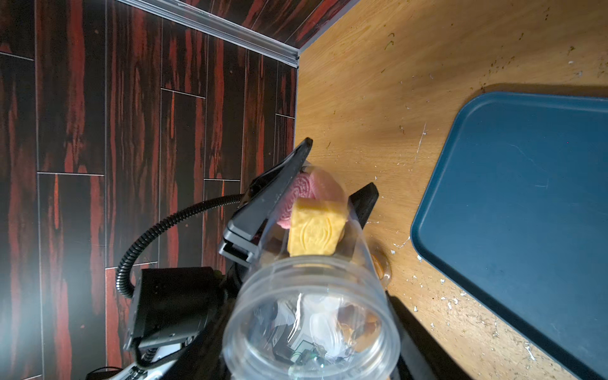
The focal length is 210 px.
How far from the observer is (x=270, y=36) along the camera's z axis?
671mm

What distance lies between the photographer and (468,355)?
0.28 metres

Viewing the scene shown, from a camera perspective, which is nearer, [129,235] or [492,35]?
[492,35]

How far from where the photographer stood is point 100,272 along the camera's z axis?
0.56m

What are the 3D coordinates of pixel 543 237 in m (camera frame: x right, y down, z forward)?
(0.242, 0.047, 0.218)

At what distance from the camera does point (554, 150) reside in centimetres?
21.4

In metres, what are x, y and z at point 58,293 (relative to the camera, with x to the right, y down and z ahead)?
(-0.619, 0.243, 0.527)

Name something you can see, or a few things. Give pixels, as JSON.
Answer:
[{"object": "jar", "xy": [315, 269]}, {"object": "pink round cookie", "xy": [301, 190]}, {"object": "yellow square cookie", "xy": [312, 230]}]

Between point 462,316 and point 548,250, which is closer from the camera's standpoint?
point 548,250

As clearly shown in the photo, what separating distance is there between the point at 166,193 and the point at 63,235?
0.23 meters

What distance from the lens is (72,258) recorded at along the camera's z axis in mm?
534

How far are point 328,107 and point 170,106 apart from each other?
45.2cm

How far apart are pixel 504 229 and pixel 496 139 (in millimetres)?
99

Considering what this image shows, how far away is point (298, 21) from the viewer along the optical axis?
0.59m

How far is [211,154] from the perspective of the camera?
67.0 centimetres

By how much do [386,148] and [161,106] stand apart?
0.61m

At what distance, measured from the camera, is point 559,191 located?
8.24 inches
